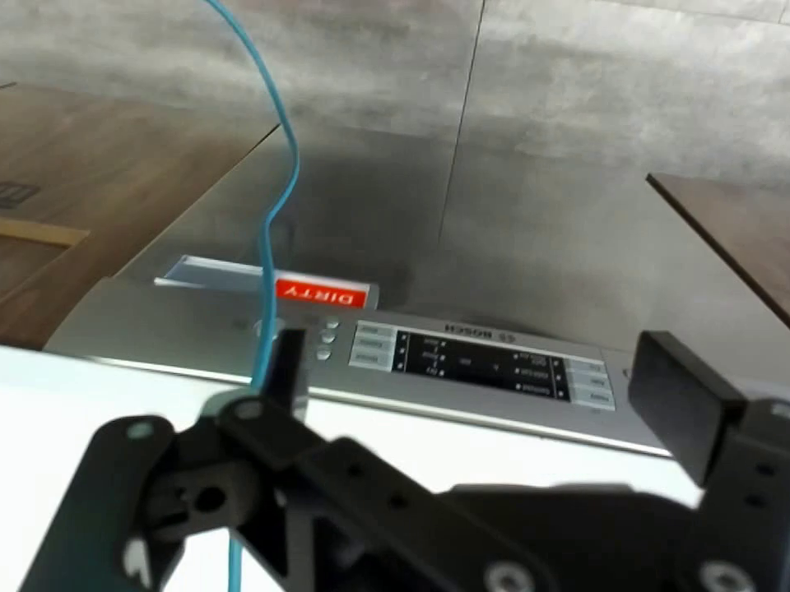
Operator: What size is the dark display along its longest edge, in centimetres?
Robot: 11.3 centimeters
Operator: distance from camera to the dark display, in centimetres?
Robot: 39.8 centimeters
